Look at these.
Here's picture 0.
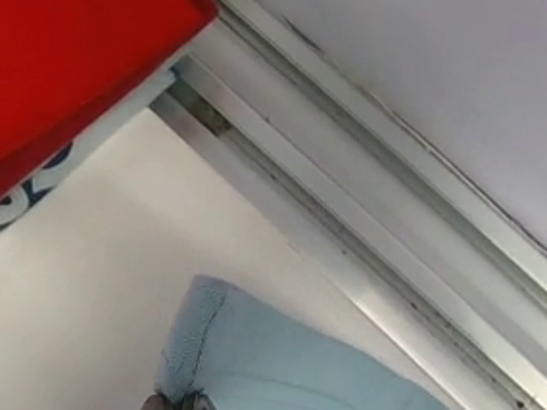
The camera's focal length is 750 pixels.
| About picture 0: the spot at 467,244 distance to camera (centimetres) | 29.7 |
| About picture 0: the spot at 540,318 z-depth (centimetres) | 29.2 |
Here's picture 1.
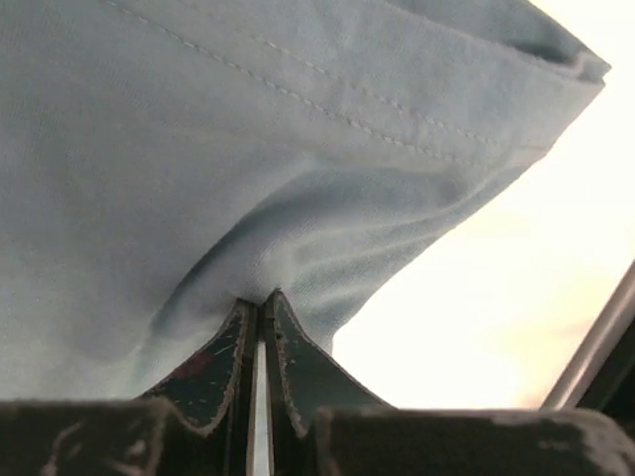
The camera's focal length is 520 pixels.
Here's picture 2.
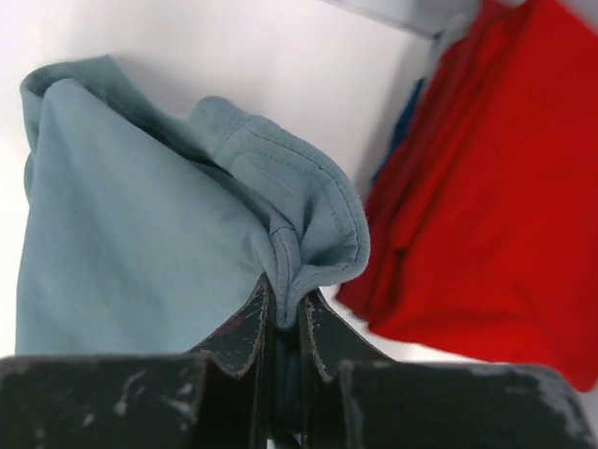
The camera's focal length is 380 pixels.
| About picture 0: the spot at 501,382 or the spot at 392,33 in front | spot at 392,33 |
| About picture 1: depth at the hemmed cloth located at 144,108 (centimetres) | 12.1 |
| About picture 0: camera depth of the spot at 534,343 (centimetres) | 29.0 |
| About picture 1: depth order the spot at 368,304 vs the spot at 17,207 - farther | spot at 368,304 |
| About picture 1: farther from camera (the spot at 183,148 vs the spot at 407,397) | spot at 407,397 |
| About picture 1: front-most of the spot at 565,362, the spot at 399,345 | spot at 399,345 |
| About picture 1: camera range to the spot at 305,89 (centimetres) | 12.3 |
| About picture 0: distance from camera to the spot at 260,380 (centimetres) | 27.7 |
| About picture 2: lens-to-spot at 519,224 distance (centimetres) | 24.8 |
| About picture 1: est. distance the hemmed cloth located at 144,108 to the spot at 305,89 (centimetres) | 3.9 |
